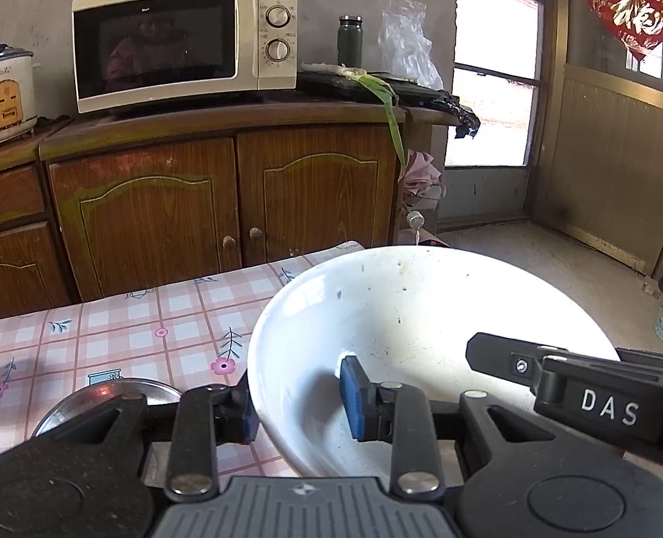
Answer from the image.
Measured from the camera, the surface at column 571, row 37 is 1.5 m away.
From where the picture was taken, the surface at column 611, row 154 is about 1.6 m away.
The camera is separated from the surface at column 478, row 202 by 2.0 m.
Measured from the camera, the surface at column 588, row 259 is 1.8 m away.
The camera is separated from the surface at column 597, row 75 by 1.5 m.
